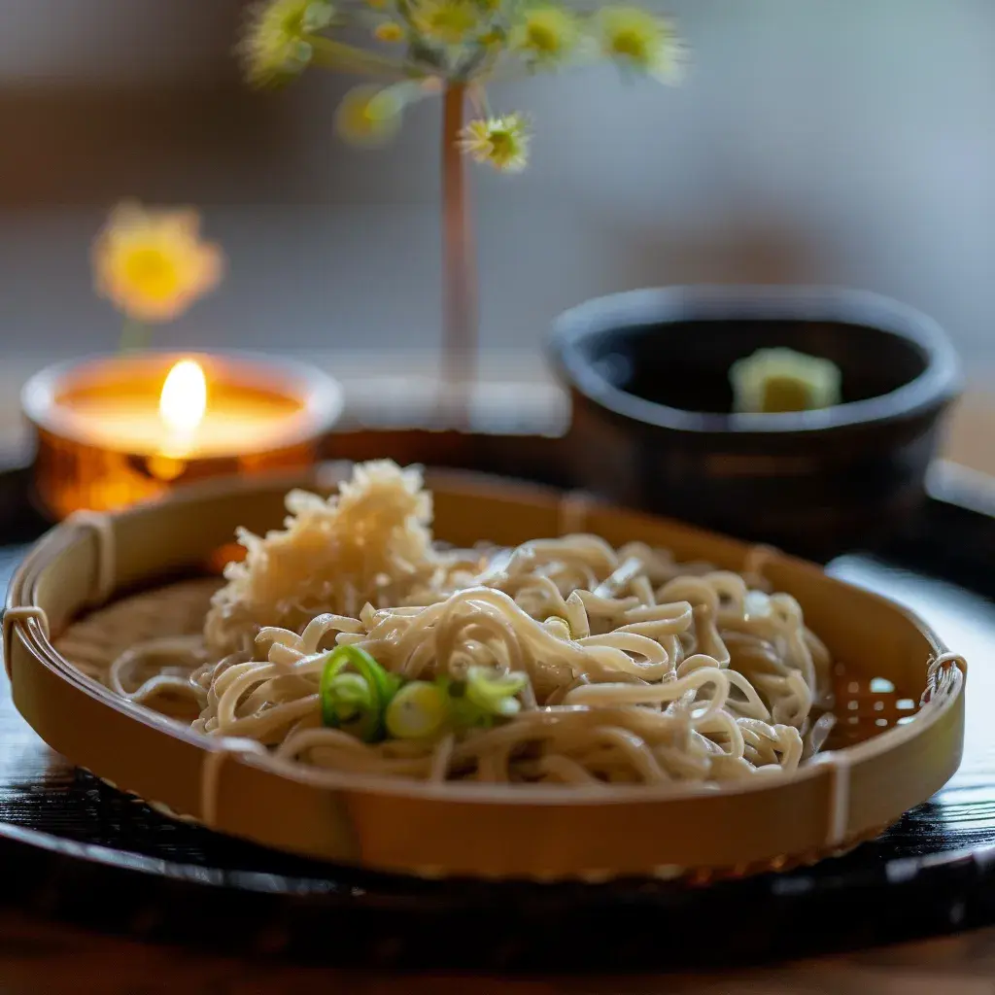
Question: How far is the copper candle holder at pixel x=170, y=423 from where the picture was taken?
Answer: 574 mm

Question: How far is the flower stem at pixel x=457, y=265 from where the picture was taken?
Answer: 590 mm

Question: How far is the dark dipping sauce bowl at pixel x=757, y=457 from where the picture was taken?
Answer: 508 mm

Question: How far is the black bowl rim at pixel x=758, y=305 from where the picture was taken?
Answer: 586 mm

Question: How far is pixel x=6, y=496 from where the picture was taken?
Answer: 571 mm

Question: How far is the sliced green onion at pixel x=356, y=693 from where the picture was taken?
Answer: 408 mm

